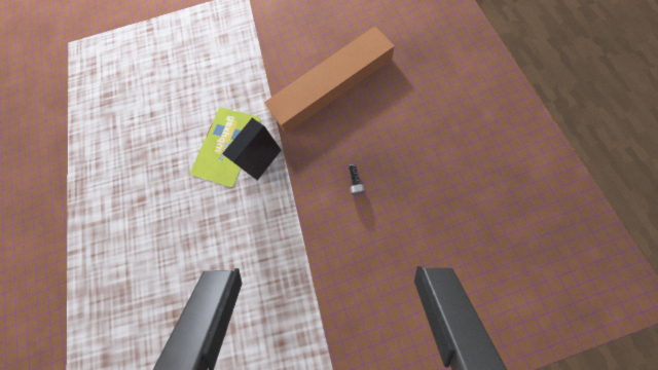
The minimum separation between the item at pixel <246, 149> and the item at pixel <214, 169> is 0.4 inches.
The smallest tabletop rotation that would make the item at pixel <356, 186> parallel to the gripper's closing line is 81°.
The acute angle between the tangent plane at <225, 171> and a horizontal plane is 0°.
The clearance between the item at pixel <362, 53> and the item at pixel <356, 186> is 3.0 inches.
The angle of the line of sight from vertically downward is 15°.
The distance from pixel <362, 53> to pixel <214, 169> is 8.1 inches.
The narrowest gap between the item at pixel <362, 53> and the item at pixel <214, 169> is 0.5 inches.
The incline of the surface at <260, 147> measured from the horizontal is 90°.
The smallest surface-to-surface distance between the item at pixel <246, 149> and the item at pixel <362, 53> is 0.7 inches.
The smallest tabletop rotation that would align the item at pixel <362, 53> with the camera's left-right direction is 36°.
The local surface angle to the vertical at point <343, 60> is 90°.
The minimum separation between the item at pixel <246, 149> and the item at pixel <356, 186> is 3.0 inches.
